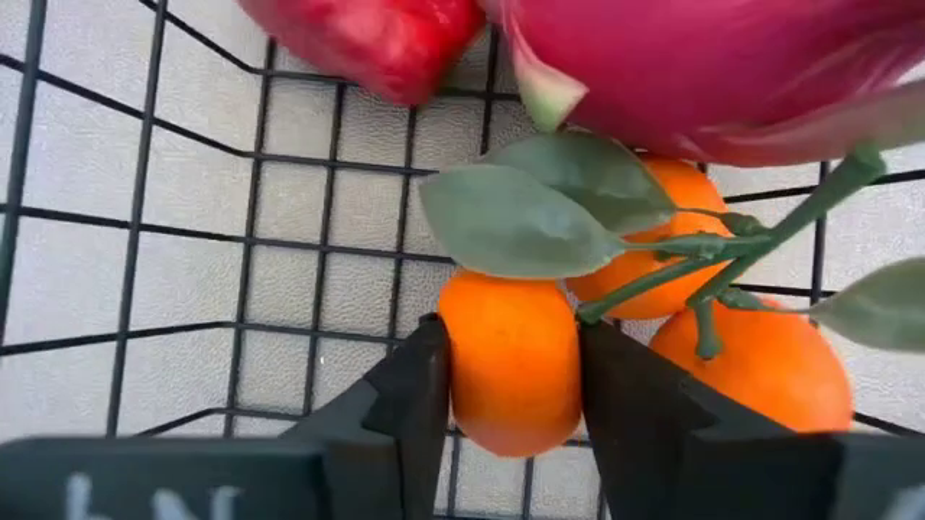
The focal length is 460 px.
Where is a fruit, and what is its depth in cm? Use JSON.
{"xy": [515, 363], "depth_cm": 8.7}
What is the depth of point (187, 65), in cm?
15.5
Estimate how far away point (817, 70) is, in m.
0.072
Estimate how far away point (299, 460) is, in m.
0.033
